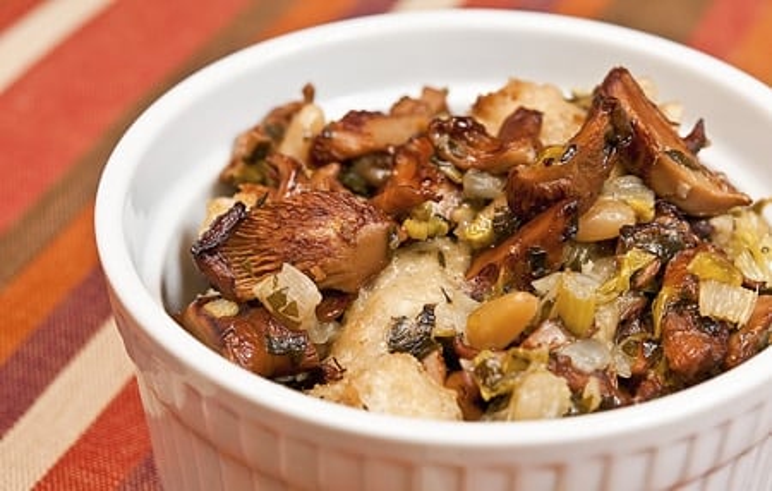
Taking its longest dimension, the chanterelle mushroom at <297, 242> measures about 0.033 m.
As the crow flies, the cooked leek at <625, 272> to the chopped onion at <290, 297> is 0.054 m.
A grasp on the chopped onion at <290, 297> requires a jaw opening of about 0.008 m.
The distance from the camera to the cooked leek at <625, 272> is 0.301 m.
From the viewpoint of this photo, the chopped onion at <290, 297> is 0.301 m away.
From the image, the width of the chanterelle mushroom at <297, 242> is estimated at 0.016 m.
